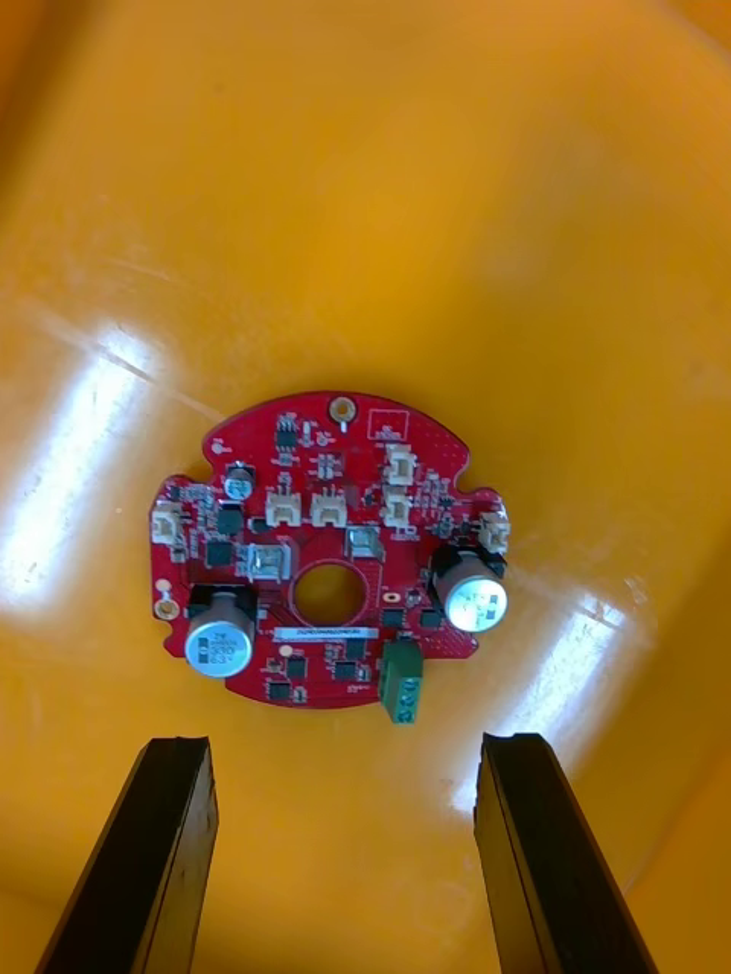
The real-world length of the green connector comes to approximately 2.1 cm.
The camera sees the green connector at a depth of 15.3 cm.
